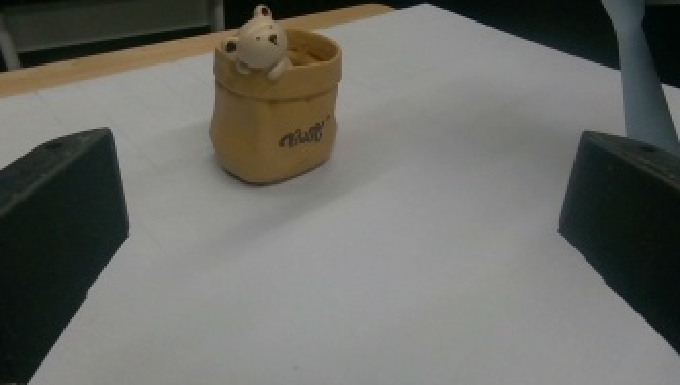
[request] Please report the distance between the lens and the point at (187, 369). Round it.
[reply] 18 centimeters.
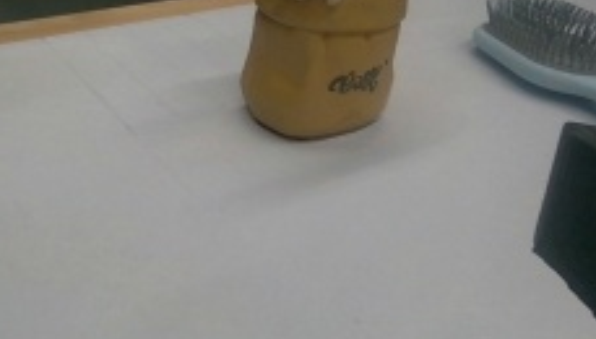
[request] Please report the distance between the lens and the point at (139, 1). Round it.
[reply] 178 centimeters.
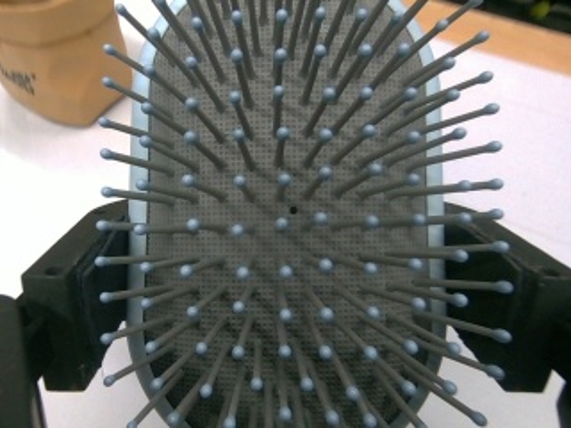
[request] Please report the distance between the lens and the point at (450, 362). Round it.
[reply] 17 centimeters.
